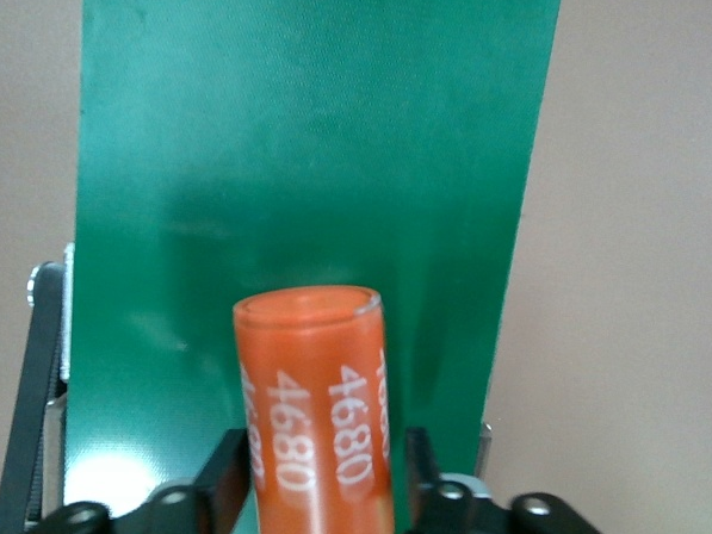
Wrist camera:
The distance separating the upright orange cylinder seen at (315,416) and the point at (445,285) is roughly 7.0 cm.
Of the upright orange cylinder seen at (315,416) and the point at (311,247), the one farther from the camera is the point at (311,247).
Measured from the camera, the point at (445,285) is 16.6 cm away.
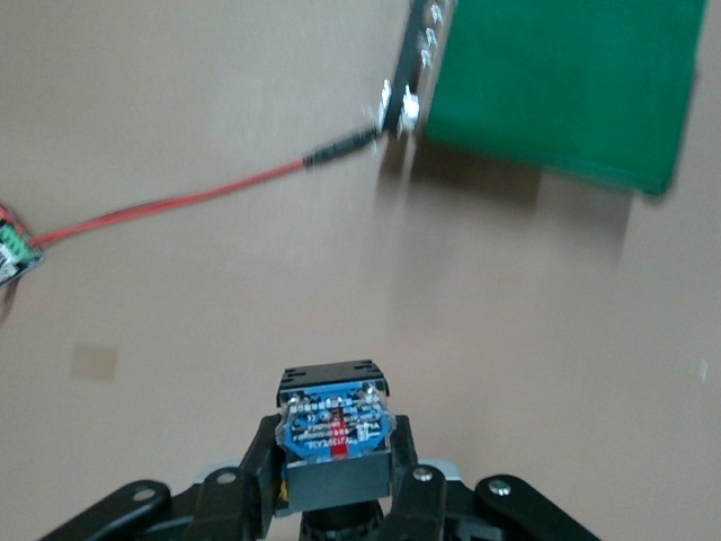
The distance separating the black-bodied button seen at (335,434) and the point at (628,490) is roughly 28.8 cm.
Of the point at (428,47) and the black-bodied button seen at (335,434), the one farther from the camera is the point at (428,47).
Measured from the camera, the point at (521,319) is 31.6 cm away.
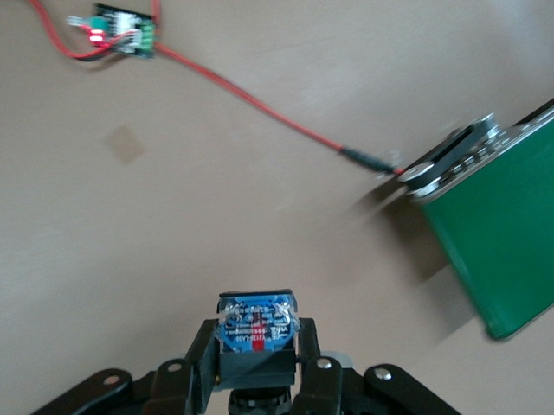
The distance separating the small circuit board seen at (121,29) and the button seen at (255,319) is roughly 26.9 cm.
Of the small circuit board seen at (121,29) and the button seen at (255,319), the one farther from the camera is the small circuit board.
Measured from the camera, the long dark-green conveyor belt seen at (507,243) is 29.6 cm away.
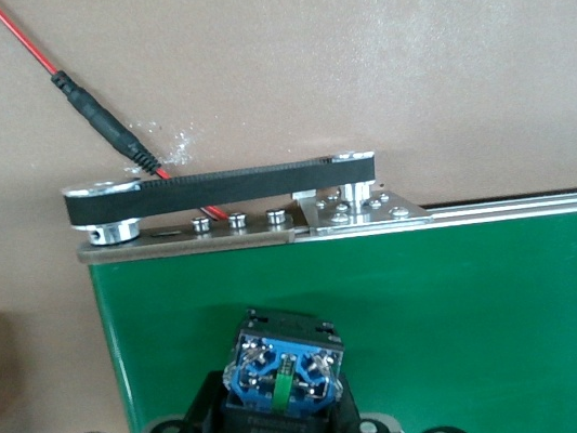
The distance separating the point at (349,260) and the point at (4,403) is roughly 22.0 cm.
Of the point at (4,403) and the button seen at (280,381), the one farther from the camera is the point at (4,403).
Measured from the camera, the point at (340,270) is 16.1 cm away.
